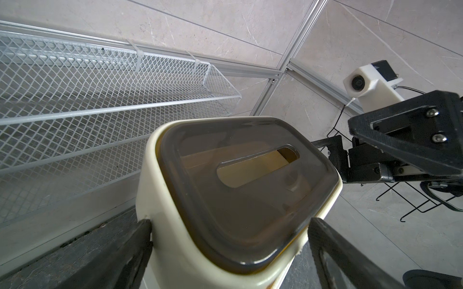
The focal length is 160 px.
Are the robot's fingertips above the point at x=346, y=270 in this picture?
Yes.
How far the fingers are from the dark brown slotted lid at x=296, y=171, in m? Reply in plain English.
Approximately 0.085 m.
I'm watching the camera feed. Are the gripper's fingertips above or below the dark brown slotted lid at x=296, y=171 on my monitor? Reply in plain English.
In the shot, the gripper's fingertips are below the dark brown slotted lid at x=296, y=171.
